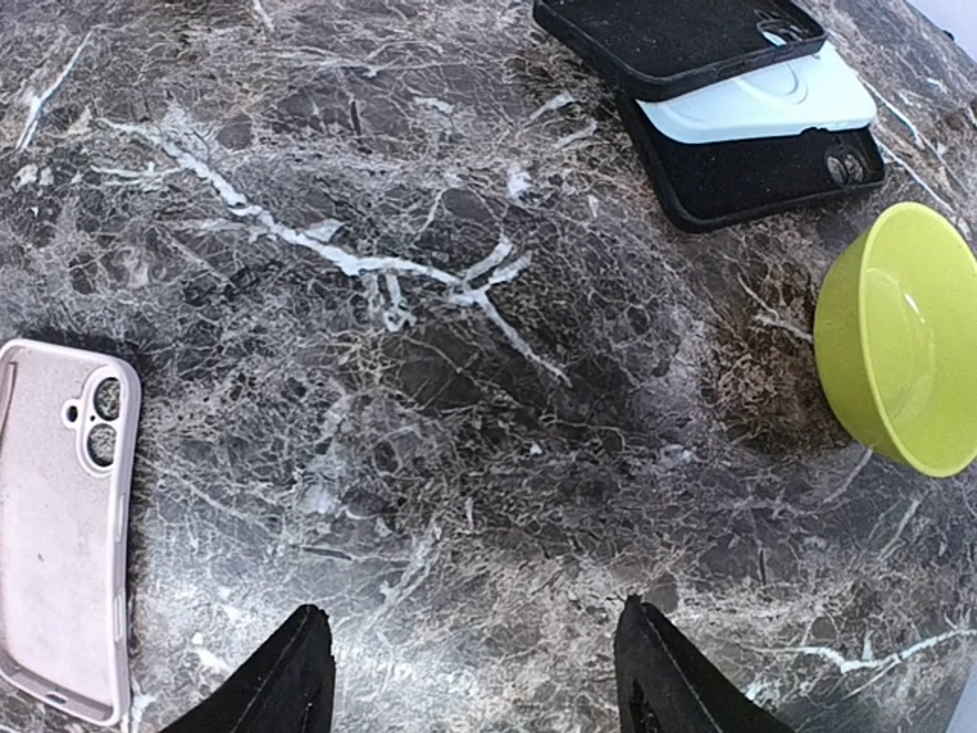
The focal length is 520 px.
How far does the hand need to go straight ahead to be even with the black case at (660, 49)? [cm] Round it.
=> 15 cm
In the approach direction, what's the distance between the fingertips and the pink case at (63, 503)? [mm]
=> 55 mm
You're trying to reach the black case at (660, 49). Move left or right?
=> right
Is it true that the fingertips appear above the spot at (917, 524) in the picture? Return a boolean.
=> false
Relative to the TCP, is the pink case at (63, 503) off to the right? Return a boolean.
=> false
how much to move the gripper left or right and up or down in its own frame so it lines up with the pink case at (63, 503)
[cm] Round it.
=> 16 cm to the left, then 3 cm down
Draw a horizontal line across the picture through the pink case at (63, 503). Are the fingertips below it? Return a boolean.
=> true
